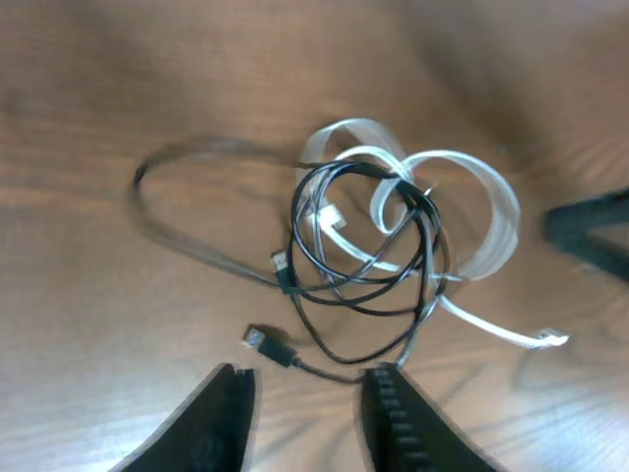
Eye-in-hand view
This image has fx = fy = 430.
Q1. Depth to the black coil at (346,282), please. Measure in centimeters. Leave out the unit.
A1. 37.3

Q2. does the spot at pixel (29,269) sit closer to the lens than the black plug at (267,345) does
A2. yes

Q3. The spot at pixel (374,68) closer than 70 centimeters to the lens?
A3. yes

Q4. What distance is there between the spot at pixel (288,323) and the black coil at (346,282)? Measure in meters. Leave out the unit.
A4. 0.064

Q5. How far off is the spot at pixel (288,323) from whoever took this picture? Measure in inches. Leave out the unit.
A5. 13.6

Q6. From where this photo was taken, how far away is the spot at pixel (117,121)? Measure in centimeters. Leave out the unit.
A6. 30.4

